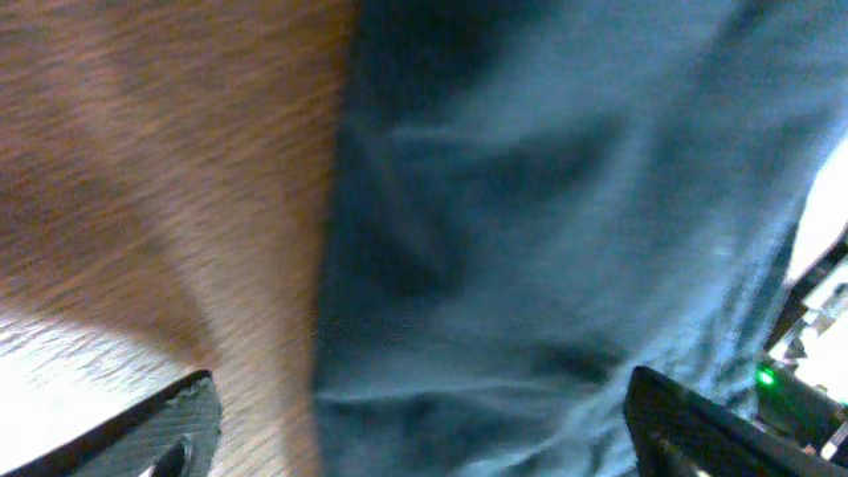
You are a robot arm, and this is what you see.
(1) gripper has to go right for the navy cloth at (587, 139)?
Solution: Yes.
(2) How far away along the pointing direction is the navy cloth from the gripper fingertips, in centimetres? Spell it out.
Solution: Five centimetres.
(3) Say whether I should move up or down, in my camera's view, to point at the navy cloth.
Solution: Up.
